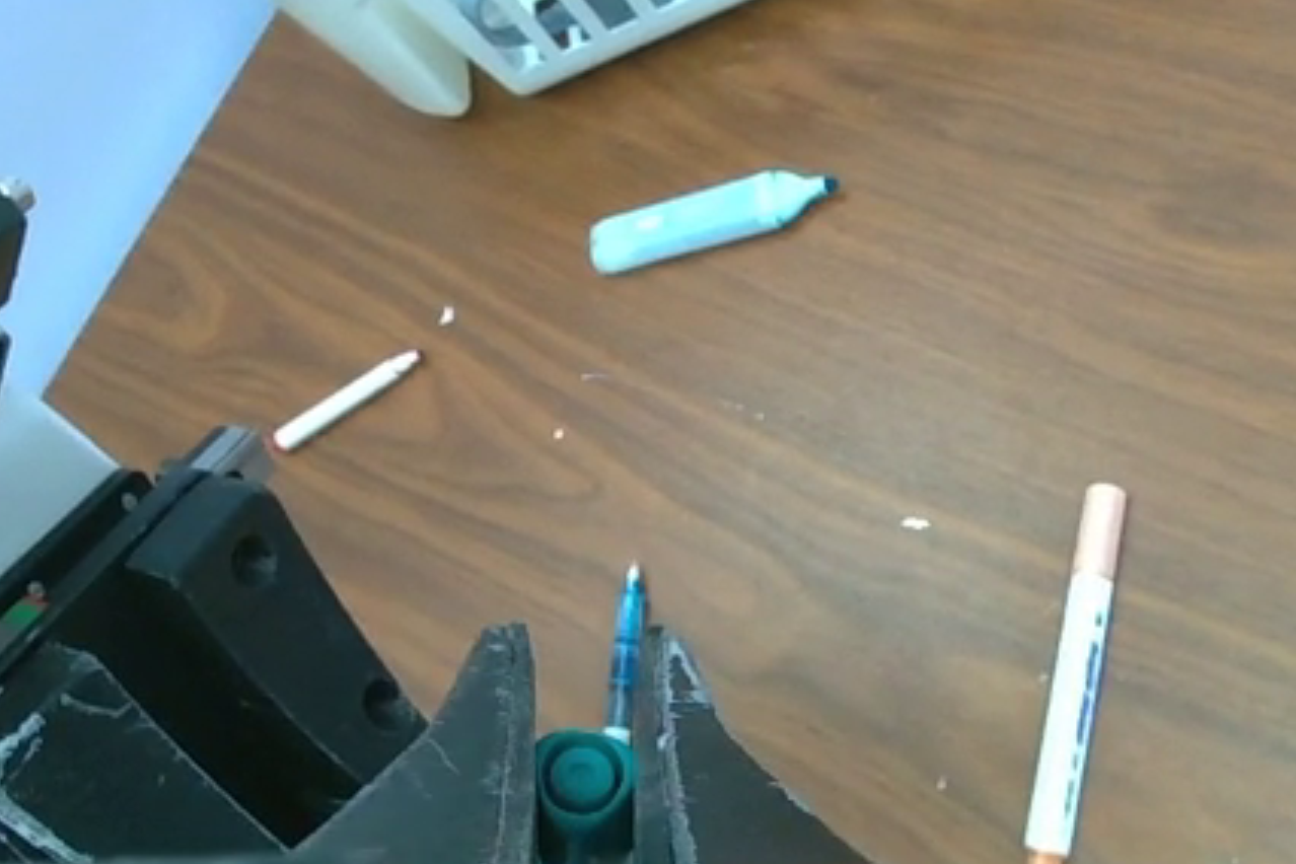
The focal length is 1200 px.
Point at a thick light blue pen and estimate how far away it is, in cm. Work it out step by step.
Position in the image: (710, 220)
Opposite edges: (591, 252), (834, 183)
Size in the image = √((834 − 591)² + (252 − 183)²) = 253 px
Real size ≈ 10.1 cm
Depth = focal length × real size / size in the image = 1200 × 10.1 / 253 = 47.9 cm
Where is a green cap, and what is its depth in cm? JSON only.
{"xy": [582, 816], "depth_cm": 11.0}
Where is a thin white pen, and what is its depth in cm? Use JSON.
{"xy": [345, 400], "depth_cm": 53.7}
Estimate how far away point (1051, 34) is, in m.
0.441
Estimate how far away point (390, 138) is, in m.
0.581
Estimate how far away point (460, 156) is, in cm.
55.7
